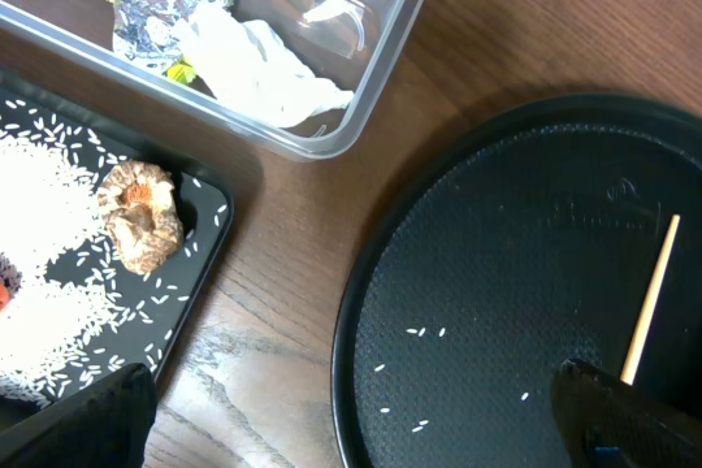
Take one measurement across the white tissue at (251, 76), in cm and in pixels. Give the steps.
Real size: about 5.2 cm
Edges: (228, 106), (281, 39)
Apparent size = sqrt((281 - 228)^2 + (106 - 39)^2) = 85 px
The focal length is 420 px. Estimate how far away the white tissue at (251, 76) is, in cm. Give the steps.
Depth = focal length * real size / apparent size = 420 * 5.2 / 85 = 25.7 cm
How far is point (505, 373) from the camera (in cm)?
28.5
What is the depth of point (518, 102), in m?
0.292
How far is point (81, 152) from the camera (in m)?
0.254
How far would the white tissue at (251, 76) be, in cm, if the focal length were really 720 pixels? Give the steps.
Depth = focal length * real size / apparent size = 720 * 5.2 / 85 = 44.0 cm
